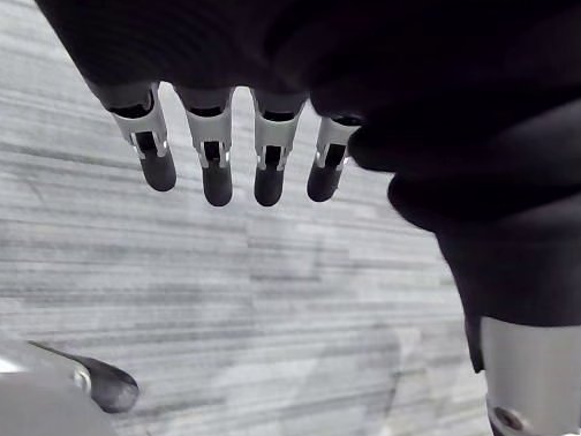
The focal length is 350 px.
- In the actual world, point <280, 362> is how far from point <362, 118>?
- 25.3 inches
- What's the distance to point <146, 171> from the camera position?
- 6.2 inches
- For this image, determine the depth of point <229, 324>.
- 24.2 inches
